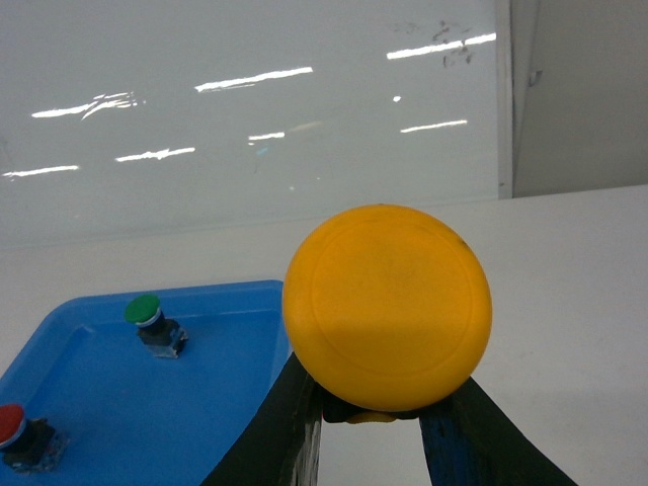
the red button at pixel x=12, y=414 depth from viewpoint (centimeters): 35.4
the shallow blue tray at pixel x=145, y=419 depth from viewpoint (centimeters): 40.7
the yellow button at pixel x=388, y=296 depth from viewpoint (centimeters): 7.0
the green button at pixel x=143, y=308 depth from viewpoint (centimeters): 42.2
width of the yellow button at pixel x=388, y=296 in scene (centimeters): 3.7
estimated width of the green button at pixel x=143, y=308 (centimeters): 3.7
